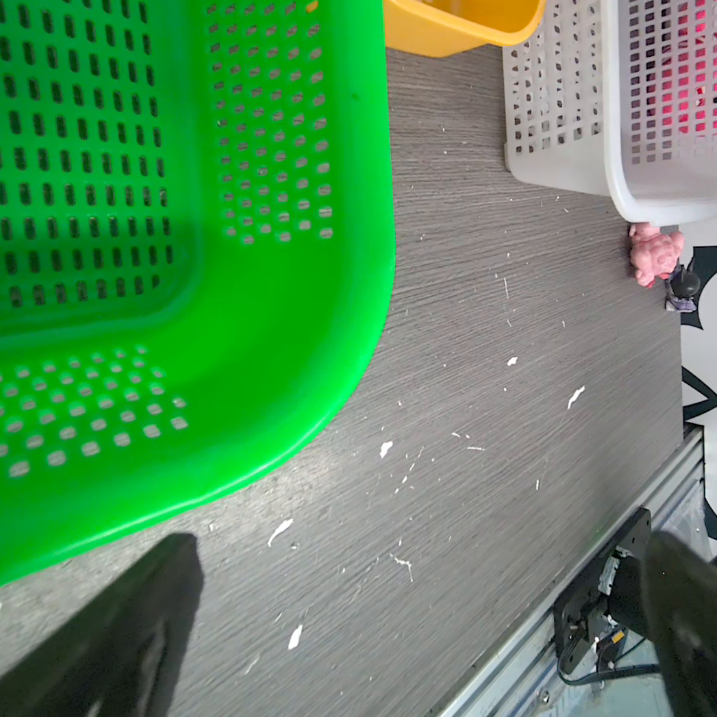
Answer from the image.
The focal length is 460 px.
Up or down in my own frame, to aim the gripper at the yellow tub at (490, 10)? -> up
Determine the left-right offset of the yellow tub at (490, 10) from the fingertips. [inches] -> 2.0in to the right
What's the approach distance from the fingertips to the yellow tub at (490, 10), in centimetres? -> 26.3cm
